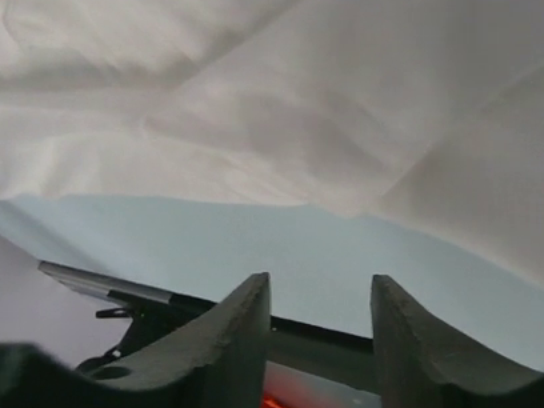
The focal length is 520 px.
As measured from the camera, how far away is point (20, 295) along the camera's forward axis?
85.4 centimetres

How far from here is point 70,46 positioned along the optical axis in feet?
0.830

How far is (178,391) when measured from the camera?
6.5 cm

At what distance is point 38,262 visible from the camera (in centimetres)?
86.7

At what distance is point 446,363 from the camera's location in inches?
3.08
